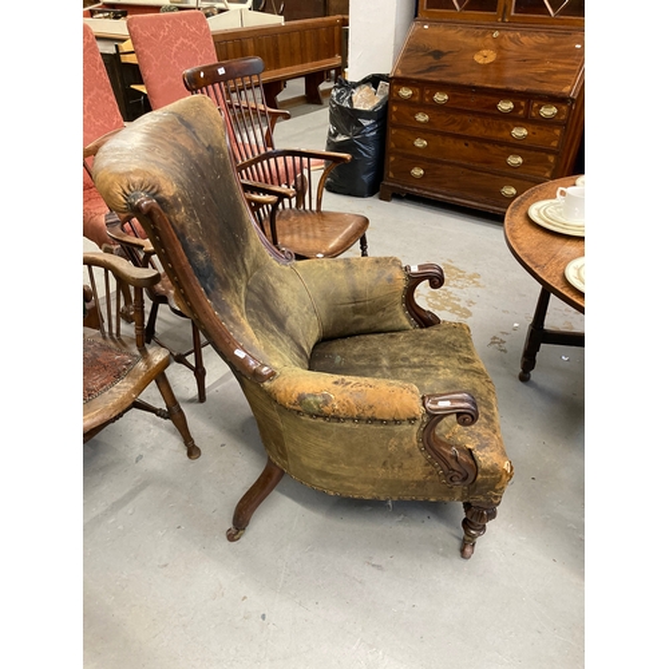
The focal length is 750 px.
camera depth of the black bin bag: 4.5 m
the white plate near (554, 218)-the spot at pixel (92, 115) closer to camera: The white plate near (554, 218)
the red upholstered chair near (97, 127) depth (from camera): 3.3 m
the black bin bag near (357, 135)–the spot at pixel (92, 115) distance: 1.7 m
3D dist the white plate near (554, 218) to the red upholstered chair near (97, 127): 2.0 m
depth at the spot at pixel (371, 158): 4.6 m
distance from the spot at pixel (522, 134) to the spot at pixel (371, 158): 1.0 m
